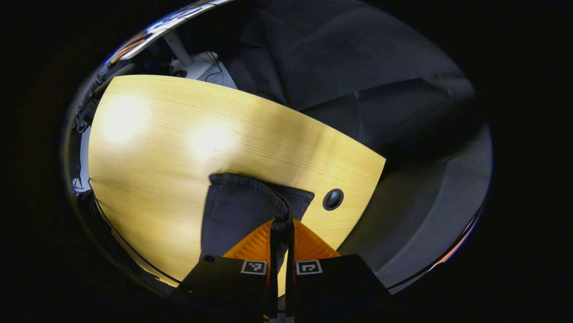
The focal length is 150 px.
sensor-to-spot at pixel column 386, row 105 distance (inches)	14
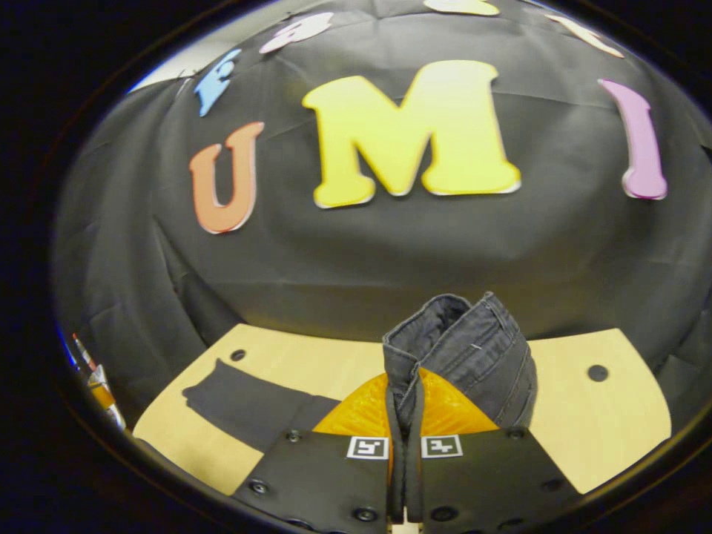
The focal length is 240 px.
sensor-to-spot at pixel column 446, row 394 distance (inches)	4
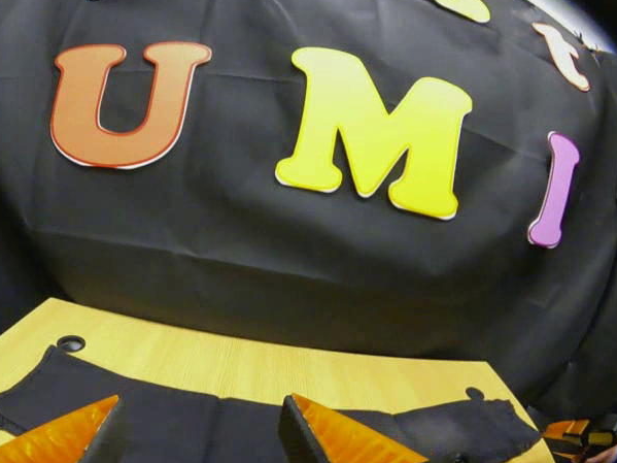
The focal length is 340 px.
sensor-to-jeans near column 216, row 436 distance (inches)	13
